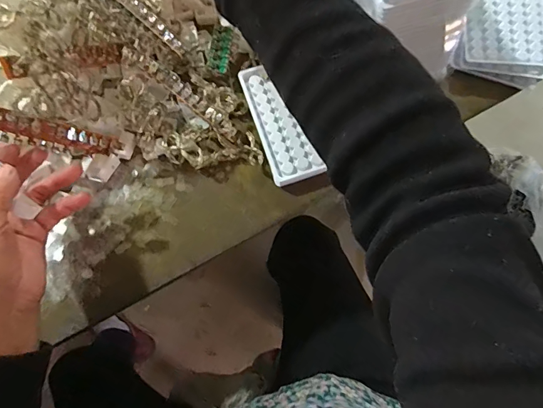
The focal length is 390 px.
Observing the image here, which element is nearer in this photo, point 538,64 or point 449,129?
point 449,129

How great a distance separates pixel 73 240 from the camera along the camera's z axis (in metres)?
0.388

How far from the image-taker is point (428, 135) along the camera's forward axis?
21.3 centimetres

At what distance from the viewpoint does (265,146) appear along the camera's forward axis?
1.311 feet

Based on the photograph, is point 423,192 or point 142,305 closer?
point 423,192

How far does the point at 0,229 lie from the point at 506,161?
1103 mm

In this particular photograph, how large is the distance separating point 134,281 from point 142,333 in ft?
2.219

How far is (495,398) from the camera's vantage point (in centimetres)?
14.9

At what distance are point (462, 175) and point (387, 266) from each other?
6.2cm

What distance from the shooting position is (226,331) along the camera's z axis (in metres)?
1.027

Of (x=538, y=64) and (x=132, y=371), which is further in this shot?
(x=132, y=371)

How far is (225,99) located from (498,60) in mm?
299

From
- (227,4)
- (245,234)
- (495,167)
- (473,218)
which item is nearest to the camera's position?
(473,218)

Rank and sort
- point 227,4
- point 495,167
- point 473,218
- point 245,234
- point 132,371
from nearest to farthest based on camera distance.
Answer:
point 473,218 < point 227,4 < point 245,234 < point 132,371 < point 495,167

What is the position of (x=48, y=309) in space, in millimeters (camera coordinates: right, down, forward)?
(-213, 101, 374)

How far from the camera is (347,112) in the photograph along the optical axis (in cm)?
22.9

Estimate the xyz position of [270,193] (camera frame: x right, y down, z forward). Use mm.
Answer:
(-1, -11, 403)

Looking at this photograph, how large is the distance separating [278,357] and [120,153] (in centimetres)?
38.0

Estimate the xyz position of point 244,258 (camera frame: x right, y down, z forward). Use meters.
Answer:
(-0.076, 0.153, 1.098)

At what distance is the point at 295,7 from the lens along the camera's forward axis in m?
0.228

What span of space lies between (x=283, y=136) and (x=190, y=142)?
0.096 metres

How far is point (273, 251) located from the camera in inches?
26.74

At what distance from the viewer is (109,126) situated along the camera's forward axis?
396mm
